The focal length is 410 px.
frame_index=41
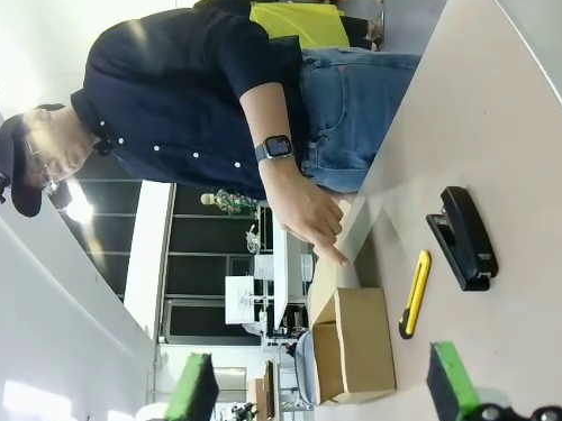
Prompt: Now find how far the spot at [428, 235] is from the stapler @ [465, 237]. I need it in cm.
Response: It's about 13.7 cm.

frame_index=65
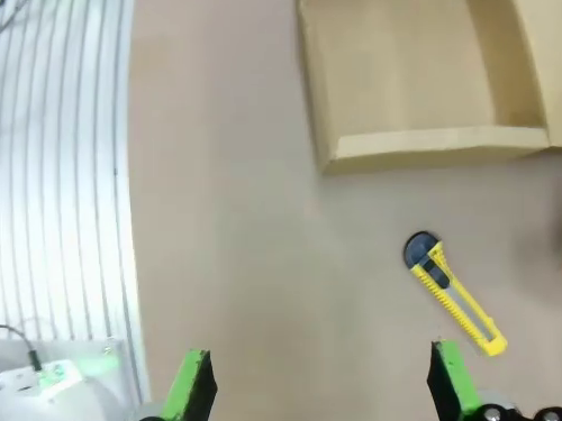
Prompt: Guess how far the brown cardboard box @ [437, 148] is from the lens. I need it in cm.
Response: 27.8 cm, roughly.

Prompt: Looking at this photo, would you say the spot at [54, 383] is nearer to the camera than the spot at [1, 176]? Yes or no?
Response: Yes.

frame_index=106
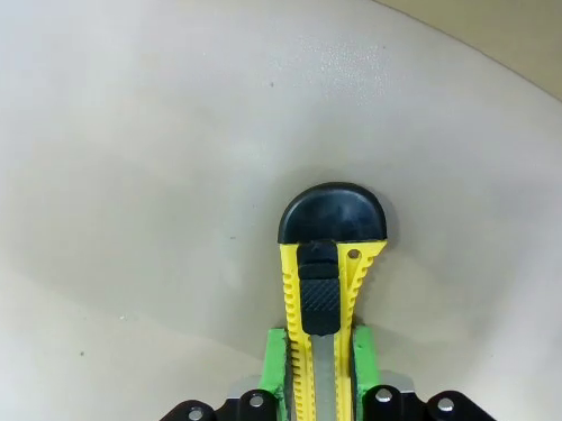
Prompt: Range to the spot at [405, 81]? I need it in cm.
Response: Close to 13.1 cm.

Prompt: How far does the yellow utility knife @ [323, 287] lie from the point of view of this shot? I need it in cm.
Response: Roughly 12.7 cm.

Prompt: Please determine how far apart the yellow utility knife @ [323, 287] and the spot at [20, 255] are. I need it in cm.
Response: Roughly 13.9 cm in a straight line.

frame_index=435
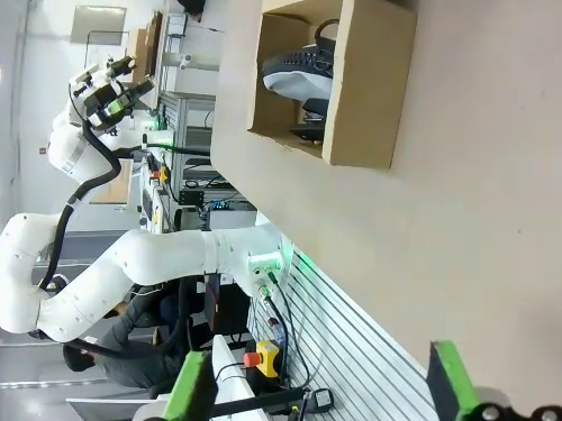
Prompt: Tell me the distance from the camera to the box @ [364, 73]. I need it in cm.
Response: The box @ [364, 73] sits about 39.1 cm away.

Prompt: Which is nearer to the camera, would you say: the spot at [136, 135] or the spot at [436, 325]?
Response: That would be the spot at [436, 325].

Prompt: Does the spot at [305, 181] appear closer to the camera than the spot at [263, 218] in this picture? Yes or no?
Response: Yes.

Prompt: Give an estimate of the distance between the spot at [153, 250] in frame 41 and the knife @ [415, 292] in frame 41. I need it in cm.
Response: My estimate is 617.5 cm.

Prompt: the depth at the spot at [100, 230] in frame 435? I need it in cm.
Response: About 581.9 cm.

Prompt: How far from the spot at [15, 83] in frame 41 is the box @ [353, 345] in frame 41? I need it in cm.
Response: 440.5 cm

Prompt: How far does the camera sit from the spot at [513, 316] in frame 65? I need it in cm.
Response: I'd say 34.7 cm.

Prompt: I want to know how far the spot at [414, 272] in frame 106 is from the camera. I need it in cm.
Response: The depth is 14.8 cm.

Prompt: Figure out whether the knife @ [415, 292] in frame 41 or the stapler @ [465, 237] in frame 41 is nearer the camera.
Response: Closer: the stapler

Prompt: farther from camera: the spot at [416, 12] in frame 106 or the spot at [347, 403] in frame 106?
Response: the spot at [347, 403] in frame 106

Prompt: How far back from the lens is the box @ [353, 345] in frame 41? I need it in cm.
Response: Looks like 62.6 cm.

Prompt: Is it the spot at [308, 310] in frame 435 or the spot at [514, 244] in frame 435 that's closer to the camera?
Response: The spot at [514, 244] in frame 435 is the nearer one.

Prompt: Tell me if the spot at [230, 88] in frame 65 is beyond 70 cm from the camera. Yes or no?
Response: No.

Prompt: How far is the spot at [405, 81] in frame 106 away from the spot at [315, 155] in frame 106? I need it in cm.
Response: I'd say 4.1 cm.

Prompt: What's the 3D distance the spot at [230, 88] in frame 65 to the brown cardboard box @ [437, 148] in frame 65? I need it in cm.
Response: That's roughly 19.8 cm.

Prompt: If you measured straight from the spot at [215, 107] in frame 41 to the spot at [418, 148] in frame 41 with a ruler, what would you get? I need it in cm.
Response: approx 41.5 cm

